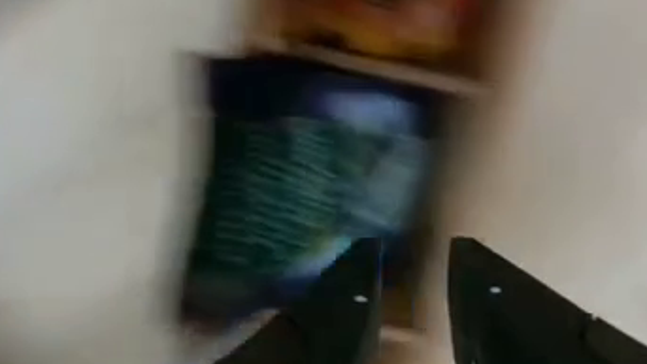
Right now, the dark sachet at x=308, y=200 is 0.062 meters from the gripper tips.
